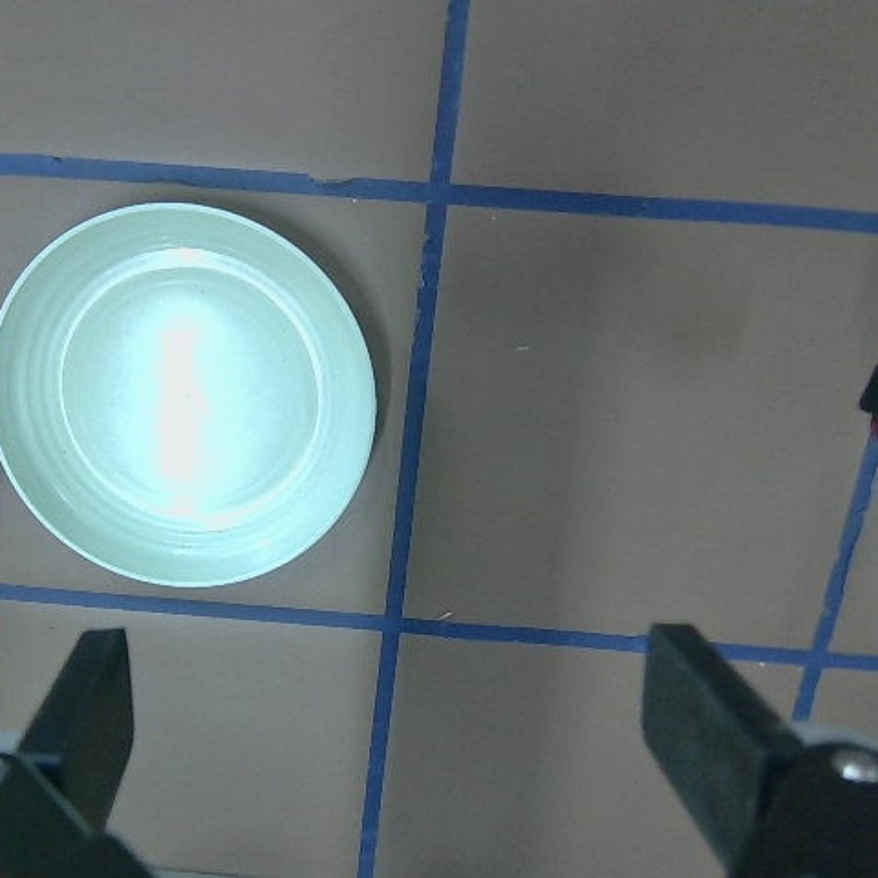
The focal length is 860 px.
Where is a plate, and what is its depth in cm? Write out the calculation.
Position in the image: (182, 375)
Edge pixels: (181, 203), (181, 584)
Size in pixels = 584 − 203 = 381 px
Actual size ≈ 19.5 cm
Distance from the camera = focal length × actual size / size in pixels = 860 × 19.5 / 381 = 44.0 cm
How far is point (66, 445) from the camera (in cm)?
45.1
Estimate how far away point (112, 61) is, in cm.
40.6
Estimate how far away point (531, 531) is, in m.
0.47
